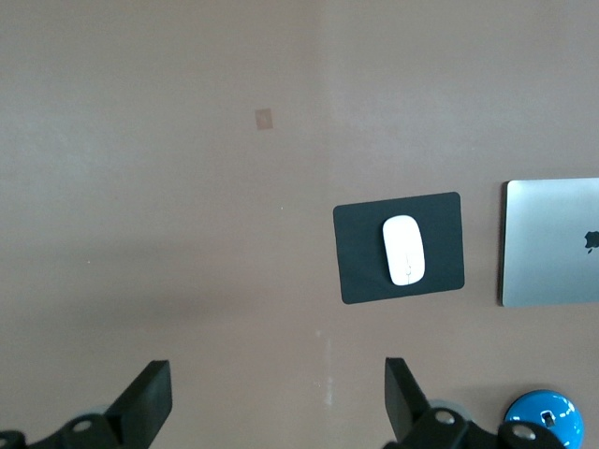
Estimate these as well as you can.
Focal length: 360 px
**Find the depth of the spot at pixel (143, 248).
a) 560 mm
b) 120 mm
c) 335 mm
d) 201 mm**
a

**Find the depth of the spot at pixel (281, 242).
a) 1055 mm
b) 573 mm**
b

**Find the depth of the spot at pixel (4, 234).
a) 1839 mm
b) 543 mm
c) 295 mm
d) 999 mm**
b

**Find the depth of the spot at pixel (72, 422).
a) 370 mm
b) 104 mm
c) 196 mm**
b

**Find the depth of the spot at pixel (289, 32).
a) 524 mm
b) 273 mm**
a

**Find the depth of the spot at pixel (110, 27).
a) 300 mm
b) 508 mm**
b

